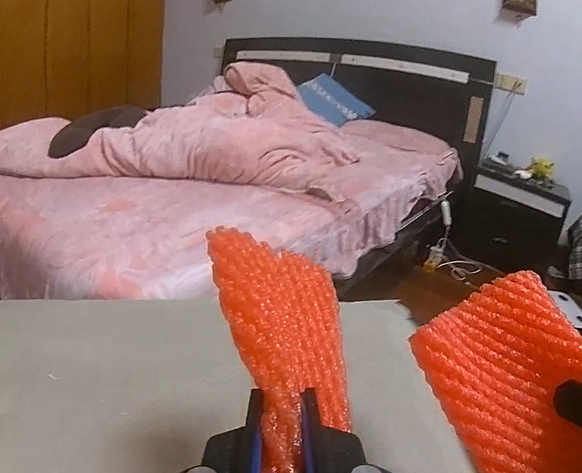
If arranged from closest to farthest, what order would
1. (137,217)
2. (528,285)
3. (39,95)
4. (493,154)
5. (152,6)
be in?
(528,285) → (137,217) → (493,154) → (39,95) → (152,6)

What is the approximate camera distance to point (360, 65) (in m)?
2.23

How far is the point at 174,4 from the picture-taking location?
3006 millimetres

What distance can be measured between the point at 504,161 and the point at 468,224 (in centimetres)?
47.4

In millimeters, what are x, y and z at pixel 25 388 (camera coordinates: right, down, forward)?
(-259, 137, 297)

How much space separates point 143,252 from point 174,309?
271 millimetres

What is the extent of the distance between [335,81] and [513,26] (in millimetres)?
1140

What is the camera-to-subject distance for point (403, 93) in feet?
6.95

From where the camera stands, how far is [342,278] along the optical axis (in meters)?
1.03

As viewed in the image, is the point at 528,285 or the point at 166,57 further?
the point at 166,57

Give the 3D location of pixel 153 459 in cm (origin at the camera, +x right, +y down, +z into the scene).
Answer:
(-10.8, 16.9, 25.4)

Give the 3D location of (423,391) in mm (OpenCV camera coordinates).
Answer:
(131, 148, 348)

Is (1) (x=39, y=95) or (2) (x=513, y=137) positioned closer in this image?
(2) (x=513, y=137)

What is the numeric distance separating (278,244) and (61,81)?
279.5 cm

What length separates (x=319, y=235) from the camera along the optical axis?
927 millimetres

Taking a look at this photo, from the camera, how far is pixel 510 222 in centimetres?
167.4

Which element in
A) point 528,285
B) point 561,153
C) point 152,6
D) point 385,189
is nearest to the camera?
point 528,285

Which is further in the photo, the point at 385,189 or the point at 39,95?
the point at 39,95

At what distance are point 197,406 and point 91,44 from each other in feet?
10.85

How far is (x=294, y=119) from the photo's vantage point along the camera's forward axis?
1.40 metres

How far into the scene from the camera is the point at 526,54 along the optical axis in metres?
1.70

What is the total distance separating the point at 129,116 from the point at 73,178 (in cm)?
28.2

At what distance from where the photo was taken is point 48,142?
1208mm
